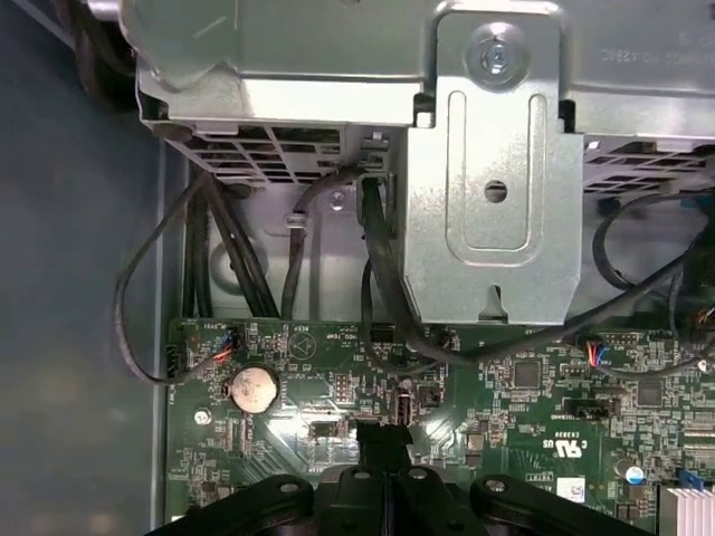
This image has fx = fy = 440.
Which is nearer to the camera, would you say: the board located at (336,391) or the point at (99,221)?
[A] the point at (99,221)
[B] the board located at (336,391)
A
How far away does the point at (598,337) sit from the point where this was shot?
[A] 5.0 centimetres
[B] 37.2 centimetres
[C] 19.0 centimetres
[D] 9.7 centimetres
C
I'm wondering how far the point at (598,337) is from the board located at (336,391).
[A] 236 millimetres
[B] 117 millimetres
B
